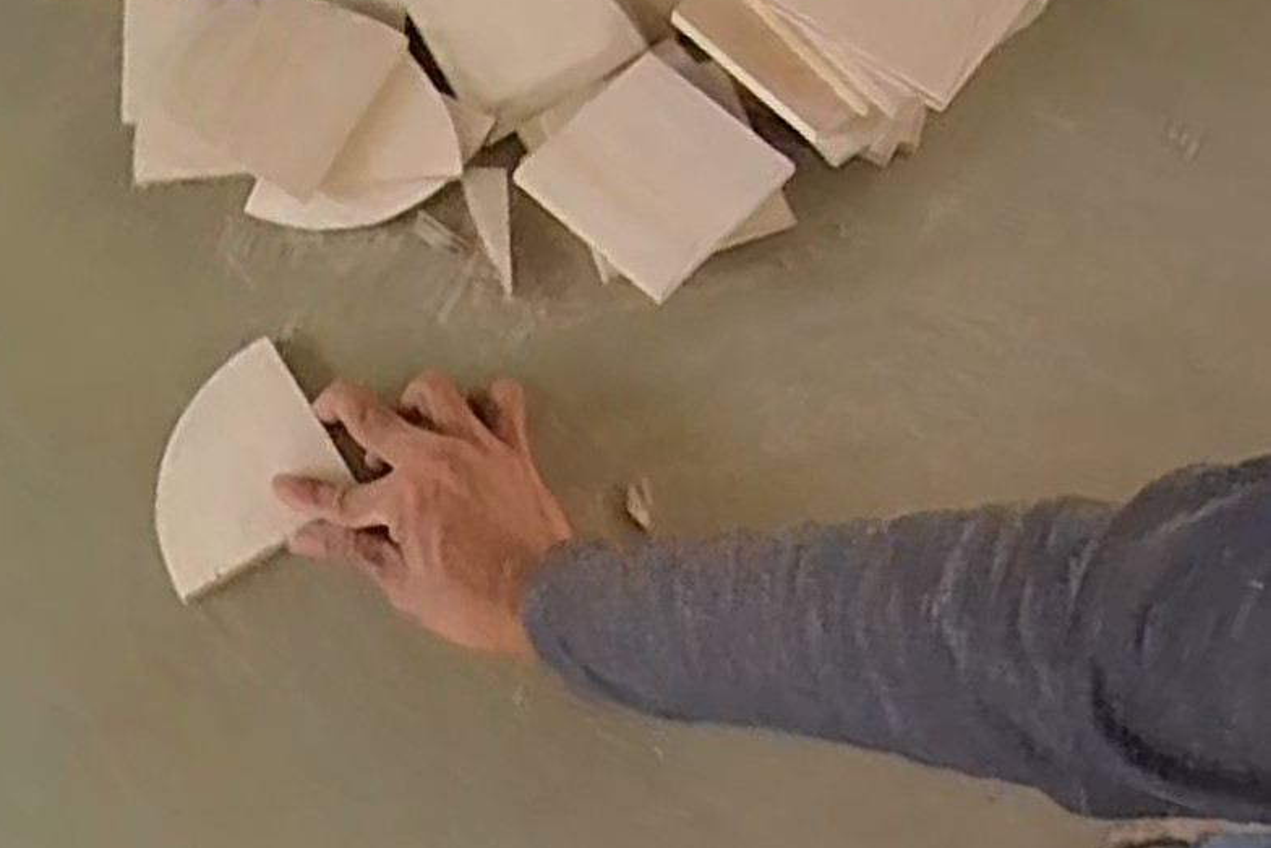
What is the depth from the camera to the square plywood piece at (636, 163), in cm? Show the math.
Edge pixels: (579, 109), (732, 242)
Actual span across the line of sight: about 10.2 cm
Apparent span = sqrt((732 - 579)^2 + (242 - 109)^2) = 203 px
Focal length: about 1300 px
Distance = focal length * actual span / apparent span = 1300 * 10.2 / 203 = 65.3 cm
